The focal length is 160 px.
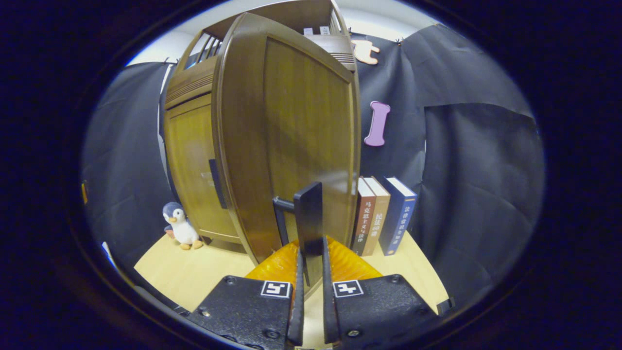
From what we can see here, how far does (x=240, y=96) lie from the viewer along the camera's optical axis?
0.09m

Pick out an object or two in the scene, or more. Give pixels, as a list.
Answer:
- penguin toy [179,227]

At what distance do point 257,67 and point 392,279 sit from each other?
0.20 m

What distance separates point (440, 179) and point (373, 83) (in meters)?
0.76

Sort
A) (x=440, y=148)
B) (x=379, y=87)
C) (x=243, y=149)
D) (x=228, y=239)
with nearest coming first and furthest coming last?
1. (x=243, y=149)
2. (x=228, y=239)
3. (x=440, y=148)
4. (x=379, y=87)

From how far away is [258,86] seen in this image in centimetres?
10.5

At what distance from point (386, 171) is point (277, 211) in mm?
926

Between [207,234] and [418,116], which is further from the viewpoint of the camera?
[418,116]

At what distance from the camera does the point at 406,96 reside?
2.378 feet

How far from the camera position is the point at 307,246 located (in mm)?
111

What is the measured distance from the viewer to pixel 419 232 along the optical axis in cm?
87.1

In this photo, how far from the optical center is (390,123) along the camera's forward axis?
805 mm

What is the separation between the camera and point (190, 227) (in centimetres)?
47.0

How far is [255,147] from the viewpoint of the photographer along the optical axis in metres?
0.12

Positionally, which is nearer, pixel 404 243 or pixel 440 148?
pixel 404 243

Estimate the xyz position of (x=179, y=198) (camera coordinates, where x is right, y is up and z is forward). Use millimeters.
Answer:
(-466, -79, 392)

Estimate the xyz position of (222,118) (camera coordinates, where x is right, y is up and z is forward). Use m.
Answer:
(-0.063, 0.048, 0.088)

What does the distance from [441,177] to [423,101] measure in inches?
21.27
